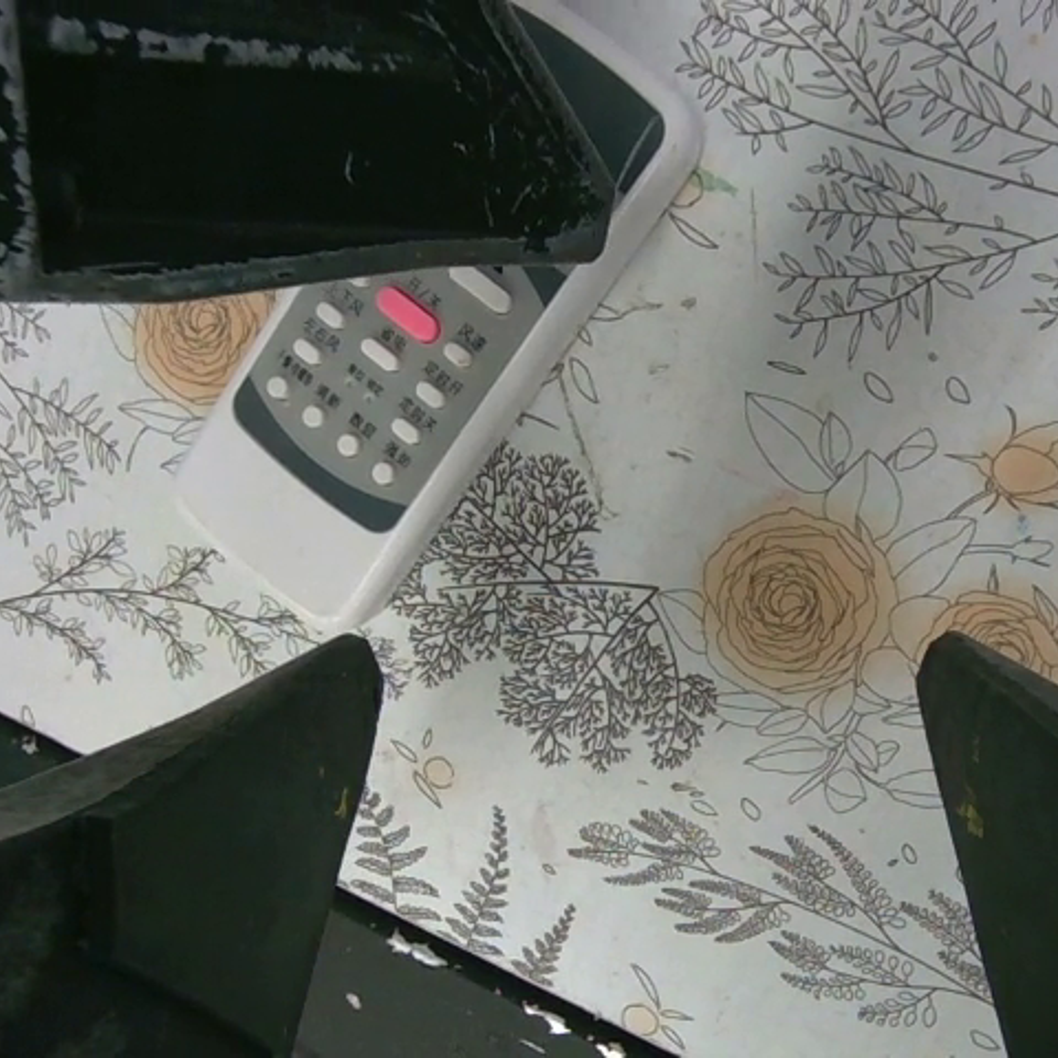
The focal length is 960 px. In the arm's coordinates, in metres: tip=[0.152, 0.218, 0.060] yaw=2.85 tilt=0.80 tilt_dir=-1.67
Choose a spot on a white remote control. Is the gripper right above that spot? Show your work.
White remote control: pixel (400, 362)
Spot straight below the gripper: (703, 601)
Offset right in the picture ~ -0.059 m
Offset up in the picture ~ 0.050 m
Picture right, in the arm's axes = (cos(yaw), sin(yaw)) = (cos(2.85), sin(2.85)) = (-0.958, 0.287)
Picture up, in the arm's axes = (-sin(yaw), cos(yaw)) = (-0.287, -0.958)
Move = offset right * picture right + offset up * picture up = -0.059 * (-0.958, 0.287) + 0.050 * (-0.287, -0.958) = (0.042, -0.065) m
Goal = tip + move = (0.152, 0.218) + (0.042, -0.065) = (0.194, 0.153) m
Distance to move = sqrt(0.042**2 + (-0.065)**2) = 0.077 m
Lined up (within 0.02 m)? 0.077 >= 0.02, so no
